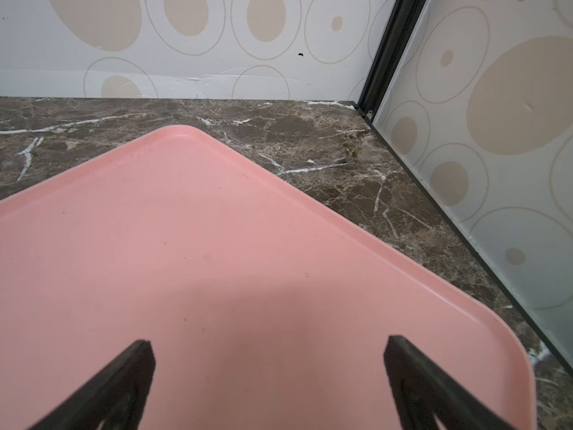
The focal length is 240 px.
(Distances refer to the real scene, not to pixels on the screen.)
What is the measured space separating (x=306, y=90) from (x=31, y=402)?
475 mm

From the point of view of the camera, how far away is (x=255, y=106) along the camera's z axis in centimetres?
36.8

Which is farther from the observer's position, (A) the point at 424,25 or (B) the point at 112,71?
(A) the point at 424,25

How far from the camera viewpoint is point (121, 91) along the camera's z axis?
359mm

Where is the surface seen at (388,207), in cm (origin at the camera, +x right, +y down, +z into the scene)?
(11.0, -0.8, 27.1)

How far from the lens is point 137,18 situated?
0.309 m

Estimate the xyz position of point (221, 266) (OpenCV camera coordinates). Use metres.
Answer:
(-0.053, 0.039, 0.191)

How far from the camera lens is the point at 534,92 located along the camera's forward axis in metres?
0.258

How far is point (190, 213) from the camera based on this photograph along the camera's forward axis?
0.713ft

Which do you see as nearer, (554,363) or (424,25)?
(554,363)

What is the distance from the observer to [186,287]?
17.5 cm

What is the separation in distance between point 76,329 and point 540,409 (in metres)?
0.306

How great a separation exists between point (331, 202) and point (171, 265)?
0.166 metres

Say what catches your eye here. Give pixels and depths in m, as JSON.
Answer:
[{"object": "pink tray", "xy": [186, 223], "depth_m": 0.210}]

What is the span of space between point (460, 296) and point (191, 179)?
25.6cm

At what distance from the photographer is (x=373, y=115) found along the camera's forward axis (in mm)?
476

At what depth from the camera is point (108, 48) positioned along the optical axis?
32.3 centimetres

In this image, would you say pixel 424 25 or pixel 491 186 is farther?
pixel 424 25
